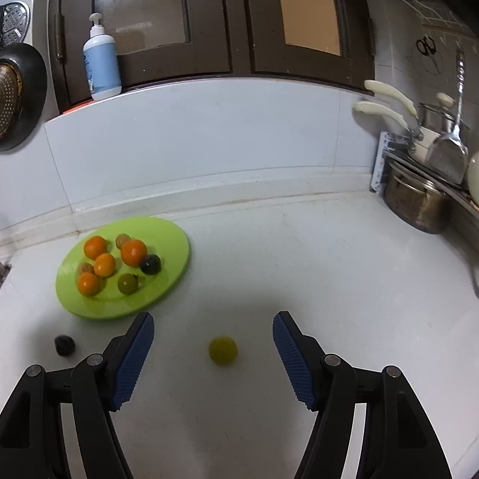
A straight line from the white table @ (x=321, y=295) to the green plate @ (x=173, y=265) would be 19.7 centimeters long.
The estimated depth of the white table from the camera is 26.1 centimeters.
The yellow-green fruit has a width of 2.9 centimeters.
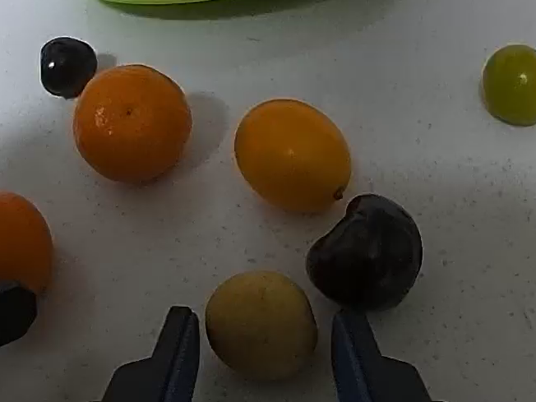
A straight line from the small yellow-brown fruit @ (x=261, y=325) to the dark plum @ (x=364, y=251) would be 3.1 centimeters long.
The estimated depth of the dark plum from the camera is 12.2 centimeters.
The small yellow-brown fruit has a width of 2.6 centimeters.
